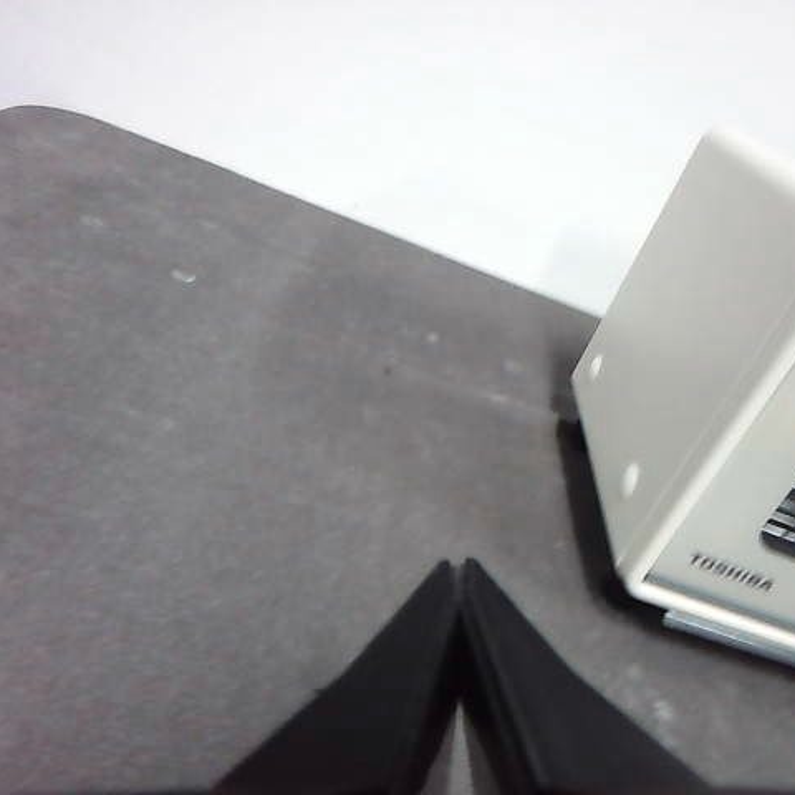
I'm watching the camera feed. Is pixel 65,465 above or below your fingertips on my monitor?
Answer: above
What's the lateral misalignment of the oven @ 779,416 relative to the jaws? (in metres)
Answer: 0.124 meters to the right
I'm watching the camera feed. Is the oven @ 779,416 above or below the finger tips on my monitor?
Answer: above
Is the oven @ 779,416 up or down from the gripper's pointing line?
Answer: down
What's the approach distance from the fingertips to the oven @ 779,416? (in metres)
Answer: 0.170 meters
